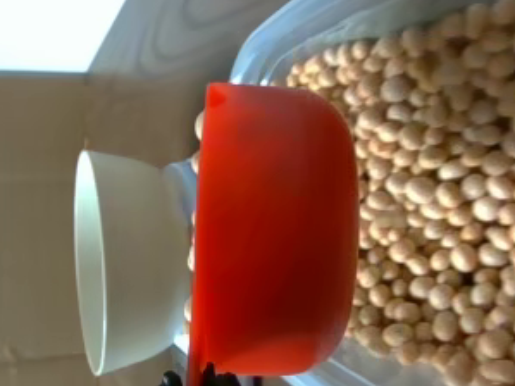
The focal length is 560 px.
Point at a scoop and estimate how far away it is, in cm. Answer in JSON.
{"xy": [276, 219], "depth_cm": 9.8}
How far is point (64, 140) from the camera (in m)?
1.179
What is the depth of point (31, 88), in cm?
115.6
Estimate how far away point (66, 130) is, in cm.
117.8
